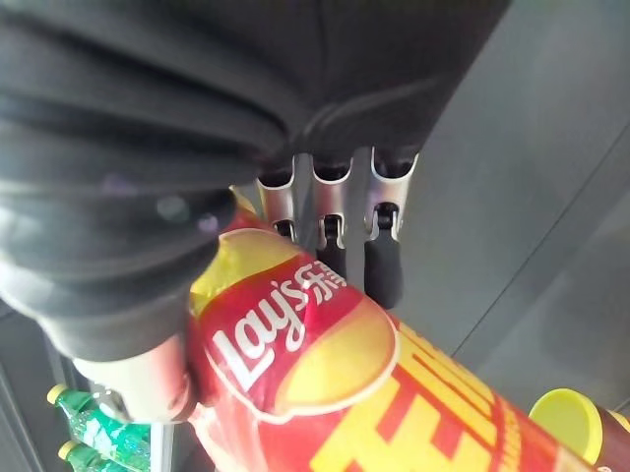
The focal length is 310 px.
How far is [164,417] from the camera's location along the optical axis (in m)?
0.090

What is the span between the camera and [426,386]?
3.33 inches

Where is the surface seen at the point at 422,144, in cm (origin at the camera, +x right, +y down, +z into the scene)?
(4.0, -3.5, 10.1)

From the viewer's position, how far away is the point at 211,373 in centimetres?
8.5

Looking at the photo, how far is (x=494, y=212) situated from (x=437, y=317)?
19.0cm

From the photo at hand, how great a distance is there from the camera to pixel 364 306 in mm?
96

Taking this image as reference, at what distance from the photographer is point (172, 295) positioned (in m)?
0.069

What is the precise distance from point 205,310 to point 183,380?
19 millimetres

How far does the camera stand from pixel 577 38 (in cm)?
29.2

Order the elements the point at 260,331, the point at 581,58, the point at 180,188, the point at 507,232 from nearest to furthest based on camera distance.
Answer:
the point at 180,188 < the point at 260,331 < the point at 581,58 < the point at 507,232

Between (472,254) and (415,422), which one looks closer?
(415,422)

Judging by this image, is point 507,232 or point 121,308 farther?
point 507,232

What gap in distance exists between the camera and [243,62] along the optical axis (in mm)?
54

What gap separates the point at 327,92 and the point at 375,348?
2.59 inches

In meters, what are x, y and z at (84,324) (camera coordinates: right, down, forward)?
(-0.044, 0.015, 0.064)

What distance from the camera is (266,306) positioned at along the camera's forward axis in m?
0.090

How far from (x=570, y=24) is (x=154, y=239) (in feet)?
1.393

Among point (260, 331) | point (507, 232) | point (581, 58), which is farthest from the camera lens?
point (507, 232)

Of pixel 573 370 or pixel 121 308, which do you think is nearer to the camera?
pixel 121 308

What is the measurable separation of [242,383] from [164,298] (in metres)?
0.030

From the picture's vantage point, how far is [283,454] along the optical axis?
7.6 cm

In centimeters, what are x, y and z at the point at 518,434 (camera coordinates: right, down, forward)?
(6.0, 5.0, 8.5)
